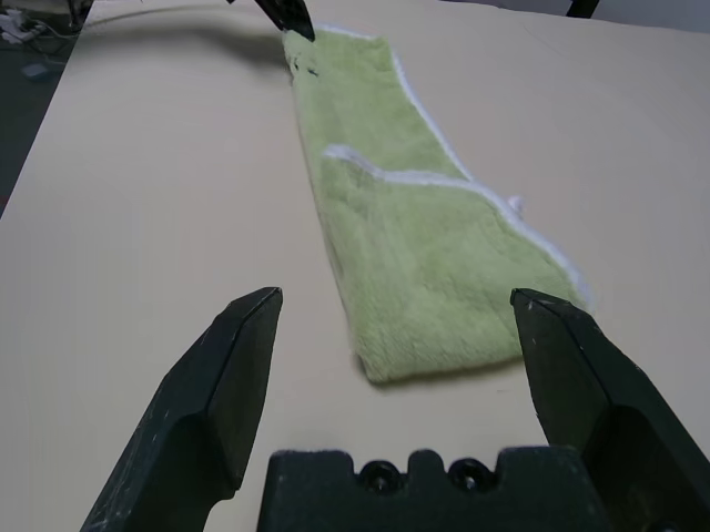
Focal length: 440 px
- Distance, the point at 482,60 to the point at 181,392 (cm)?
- around 58.0 cm
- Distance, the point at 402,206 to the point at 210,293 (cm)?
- around 12.7 cm
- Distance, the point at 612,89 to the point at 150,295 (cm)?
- around 61.7 cm
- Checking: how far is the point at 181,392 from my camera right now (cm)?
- around 7.9 cm
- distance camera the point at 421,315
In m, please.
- around 0.218 m
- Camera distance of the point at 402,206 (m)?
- around 0.274 m
